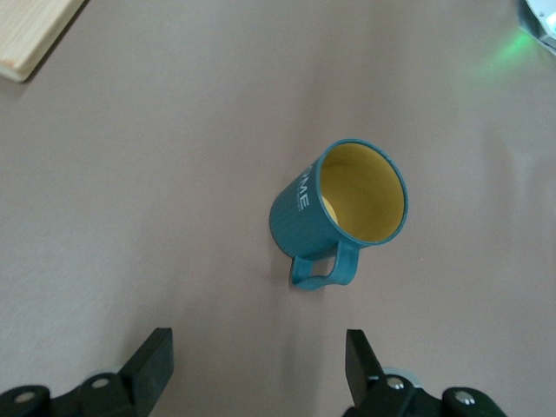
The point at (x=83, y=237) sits 242 mm from the camera.
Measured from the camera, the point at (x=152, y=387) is 129 mm away.
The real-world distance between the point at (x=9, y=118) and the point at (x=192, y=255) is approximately 167 mm.
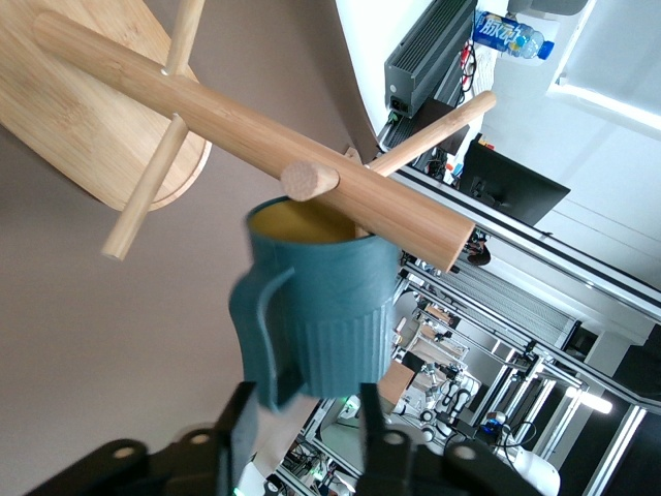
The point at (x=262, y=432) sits 1315 mm from the camera.
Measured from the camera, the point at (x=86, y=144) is 307 mm away.
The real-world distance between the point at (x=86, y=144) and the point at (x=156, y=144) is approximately 65 mm.
